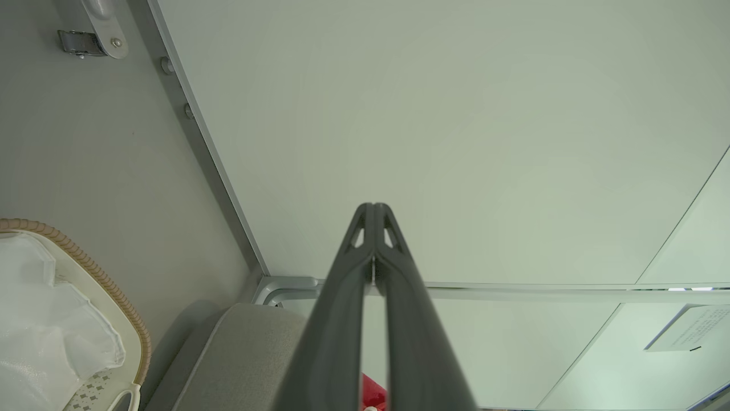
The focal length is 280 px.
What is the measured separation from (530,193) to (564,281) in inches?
14.68

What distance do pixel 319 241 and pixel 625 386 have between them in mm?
1498

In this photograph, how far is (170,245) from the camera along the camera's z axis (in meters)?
0.614

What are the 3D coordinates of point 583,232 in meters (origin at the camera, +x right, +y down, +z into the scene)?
(0.541, 0.094, 0.689)

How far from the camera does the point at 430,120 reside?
568 mm

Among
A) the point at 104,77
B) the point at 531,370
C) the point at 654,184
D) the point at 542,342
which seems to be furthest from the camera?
the point at 531,370

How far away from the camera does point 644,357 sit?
1000 millimetres

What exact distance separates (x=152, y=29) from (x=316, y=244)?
63.3 centimetres

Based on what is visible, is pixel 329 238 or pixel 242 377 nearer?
pixel 242 377

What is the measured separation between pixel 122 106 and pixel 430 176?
2.088 feet

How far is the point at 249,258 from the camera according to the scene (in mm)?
942

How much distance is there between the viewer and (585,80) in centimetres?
48.8

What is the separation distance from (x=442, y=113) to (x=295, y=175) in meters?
0.365

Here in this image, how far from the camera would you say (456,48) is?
487mm

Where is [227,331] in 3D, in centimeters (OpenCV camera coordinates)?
(-30.3, 29.6, 58.8)

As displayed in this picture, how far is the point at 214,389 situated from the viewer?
495 mm

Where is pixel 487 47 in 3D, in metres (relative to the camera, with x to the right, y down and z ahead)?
(0.207, -0.255, 0.479)

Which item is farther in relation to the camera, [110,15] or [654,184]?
[654,184]

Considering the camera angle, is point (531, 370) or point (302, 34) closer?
point (302, 34)

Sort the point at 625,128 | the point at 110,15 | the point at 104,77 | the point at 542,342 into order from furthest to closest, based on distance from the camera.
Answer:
1. the point at 542,342
2. the point at 625,128
3. the point at 104,77
4. the point at 110,15

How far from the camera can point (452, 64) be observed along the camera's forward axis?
1.646 ft

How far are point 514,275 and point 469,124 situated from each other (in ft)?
1.702

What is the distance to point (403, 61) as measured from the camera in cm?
50.9
